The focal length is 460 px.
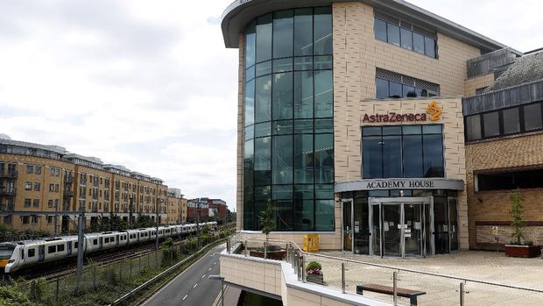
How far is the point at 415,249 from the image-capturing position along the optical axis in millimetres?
24234

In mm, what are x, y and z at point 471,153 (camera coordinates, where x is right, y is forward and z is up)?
(12670, 29438, 0)

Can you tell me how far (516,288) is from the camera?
7.46 m

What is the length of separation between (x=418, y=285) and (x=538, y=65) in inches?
1167

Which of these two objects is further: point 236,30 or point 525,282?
point 236,30

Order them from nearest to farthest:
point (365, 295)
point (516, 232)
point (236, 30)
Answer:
1. point (365, 295)
2. point (516, 232)
3. point (236, 30)

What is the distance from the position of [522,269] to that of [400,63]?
18.7m

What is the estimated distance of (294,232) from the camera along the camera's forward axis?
29500 mm

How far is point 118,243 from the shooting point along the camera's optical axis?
60.2 meters

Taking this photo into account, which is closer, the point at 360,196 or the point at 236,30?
the point at 360,196

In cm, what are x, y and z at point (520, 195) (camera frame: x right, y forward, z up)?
(1387, 2588, -239)

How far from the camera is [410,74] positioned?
34031 millimetres

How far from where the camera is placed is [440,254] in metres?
25.4

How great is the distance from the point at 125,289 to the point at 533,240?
26.9m

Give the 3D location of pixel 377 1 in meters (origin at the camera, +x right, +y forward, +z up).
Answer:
(7.27, 31.78, 10.36)

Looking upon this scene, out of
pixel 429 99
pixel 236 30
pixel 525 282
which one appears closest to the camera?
pixel 525 282

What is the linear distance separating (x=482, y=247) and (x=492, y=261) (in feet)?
24.7

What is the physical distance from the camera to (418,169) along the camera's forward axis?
28.5 m

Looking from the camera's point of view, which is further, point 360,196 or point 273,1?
point 273,1

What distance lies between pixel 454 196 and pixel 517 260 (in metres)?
6.68

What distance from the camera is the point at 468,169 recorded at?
1156 inches

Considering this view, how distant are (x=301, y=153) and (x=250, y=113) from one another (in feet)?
17.5

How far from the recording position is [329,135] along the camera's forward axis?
1188 inches
